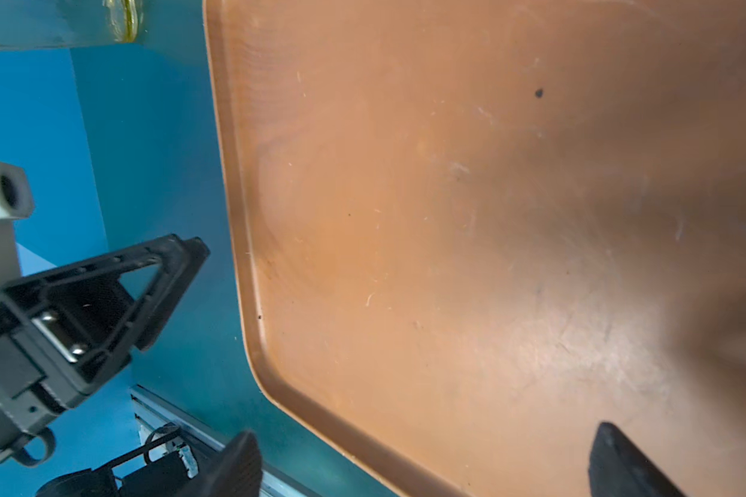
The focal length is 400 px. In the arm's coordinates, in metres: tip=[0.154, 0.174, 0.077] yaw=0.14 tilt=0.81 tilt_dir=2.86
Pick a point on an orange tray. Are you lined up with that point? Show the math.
Orange tray: pixel (601, 130)
Spot straight below the gripper: (540, 349)
Error right in the picture ~ 0.015 m
Error up in the picture ~ 0.070 m
Picture right, in the arm's axes = (cos(yaw), sin(yaw)) = (cos(0.14), sin(0.14)) = (0.990, 0.140)
Picture up, in the arm's axes = (-sin(yaw), cos(yaw)) = (-0.140, 0.990)
Move = error right * picture right + error up * picture up = 0.015 * (0.990, 0.140) + 0.070 * (-0.140, 0.990) = (0.005, 0.071) m
Target = tip + move = (0.154, 0.174) + (0.005, 0.071) = (0.159, 0.245) m
Distance to move = sqrt(0.005**2 + 0.071**2) = 0.071 m
Lined up (within 0.02 m)? 0.071 >= 0.02, so no
